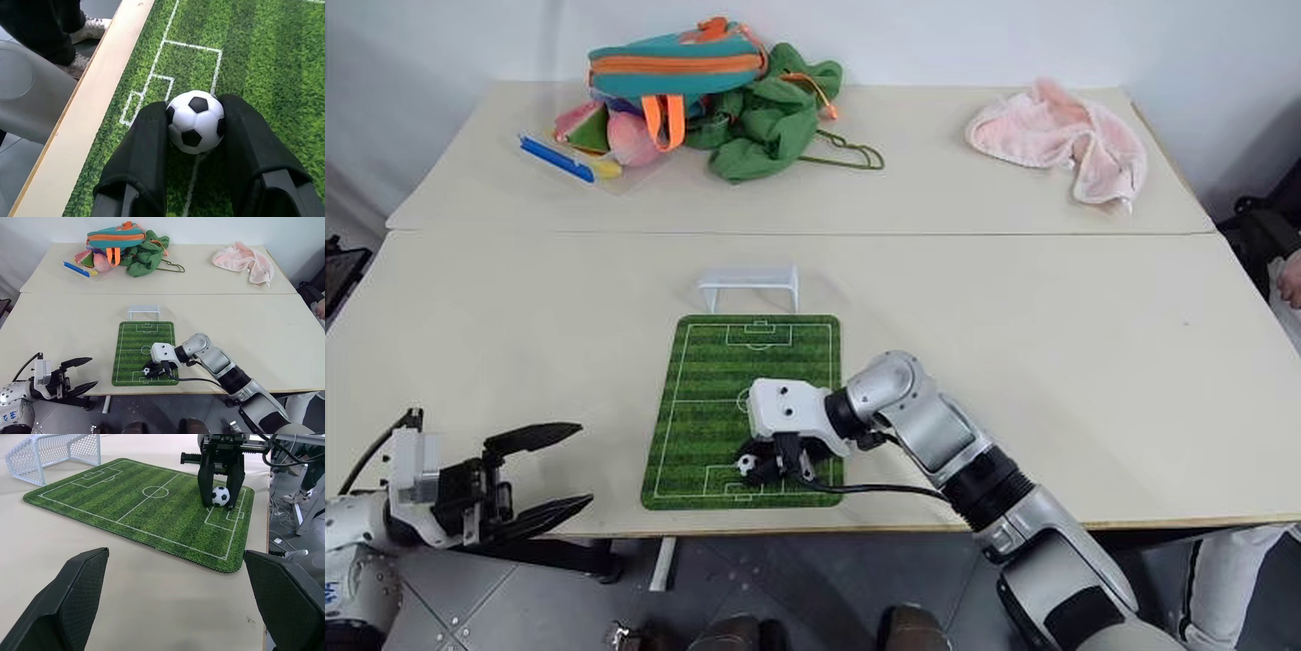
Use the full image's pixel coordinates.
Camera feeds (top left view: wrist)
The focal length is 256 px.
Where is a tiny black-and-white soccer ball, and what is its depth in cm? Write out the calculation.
Position in the image: (195, 121)
Opposite edges: (193, 90), (199, 153)
Size in pixels = √((199 − 193)² + (153 − 90)²) = 63 px
Actual size ≈ 2.2 cm
Depth = focal length × actual size / size in pixels = 256 × 2.2 / 63 = 8.9 cm
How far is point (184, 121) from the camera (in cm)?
8.3
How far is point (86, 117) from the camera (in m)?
0.113
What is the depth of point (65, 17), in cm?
81.7
